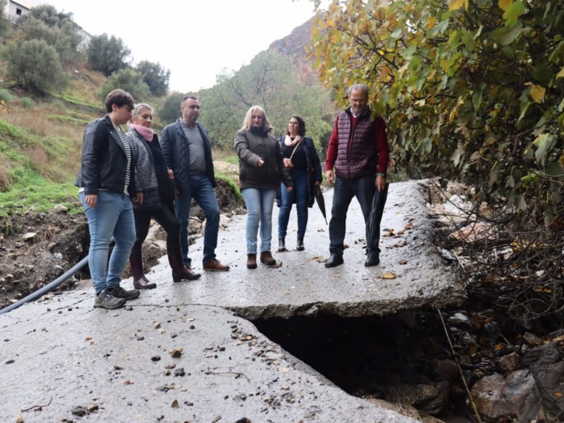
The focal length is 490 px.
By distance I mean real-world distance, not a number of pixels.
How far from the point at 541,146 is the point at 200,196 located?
4.19 meters

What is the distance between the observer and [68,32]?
35389mm

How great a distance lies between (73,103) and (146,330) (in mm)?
25234

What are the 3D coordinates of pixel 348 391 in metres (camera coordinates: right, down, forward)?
(0.65, 1.74, 4.76)

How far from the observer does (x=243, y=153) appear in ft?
19.4

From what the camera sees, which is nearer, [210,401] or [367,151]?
[210,401]

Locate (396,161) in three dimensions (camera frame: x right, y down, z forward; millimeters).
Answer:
(1284, -564, 5508)

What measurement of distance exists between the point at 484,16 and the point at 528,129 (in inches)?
31.8

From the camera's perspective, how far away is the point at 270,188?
611 cm

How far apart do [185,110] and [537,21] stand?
13.3ft

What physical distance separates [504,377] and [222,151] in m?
23.8

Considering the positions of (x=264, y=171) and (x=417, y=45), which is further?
(x=264, y=171)

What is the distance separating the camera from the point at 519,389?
4.42 metres

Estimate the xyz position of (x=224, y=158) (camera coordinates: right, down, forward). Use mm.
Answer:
(-2726, -2546, 23366)

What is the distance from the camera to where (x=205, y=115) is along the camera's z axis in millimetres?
28783

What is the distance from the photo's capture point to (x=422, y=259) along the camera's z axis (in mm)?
5646

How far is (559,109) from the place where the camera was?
245cm

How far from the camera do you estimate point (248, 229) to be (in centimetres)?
607

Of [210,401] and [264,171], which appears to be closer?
[210,401]

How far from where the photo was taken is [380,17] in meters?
4.19

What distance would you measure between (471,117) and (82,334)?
369 cm

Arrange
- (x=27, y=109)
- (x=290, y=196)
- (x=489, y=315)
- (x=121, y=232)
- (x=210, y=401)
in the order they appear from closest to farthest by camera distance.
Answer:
(x=210, y=401) < (x=121, y=232) < (x=489, y=315) < (x=290, y=196) < (x=27, y=109)

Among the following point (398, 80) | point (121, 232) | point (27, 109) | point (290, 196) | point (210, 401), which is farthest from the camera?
point (27, 109)
